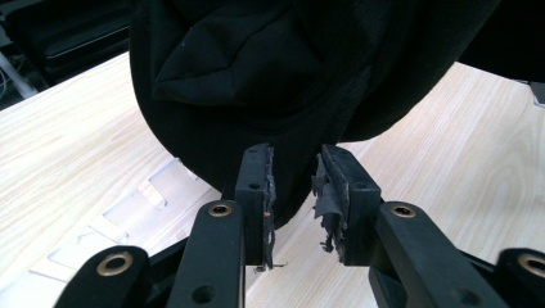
What depth would a depth sensor at the camera report for pixel (185, 128), in centimetres? Answer in a sentence. -> I'd estimate 21 centimetres.
Between pixel (93, 241) and pixel (293, 231), how far is it, in centimetres? Tell me briefly. -> Best guess: 16 centimetres.
If I'm looking through this camera, how far away is pixel (93, 241), in centimetres? Answer in a sentence. -> Its depth is about 20 centimetres.
Give the depth of pixel (482, 232) relative to the camera. Report lengths in centimetres. Answer in a sentence. -> I'd estimate 25 centimetres.
Estimate the real-world distance between pixel (3, 140) and pixel (185, 128). Report lengths in centimetres. Tell me briefly. -> About 29 centimetres.
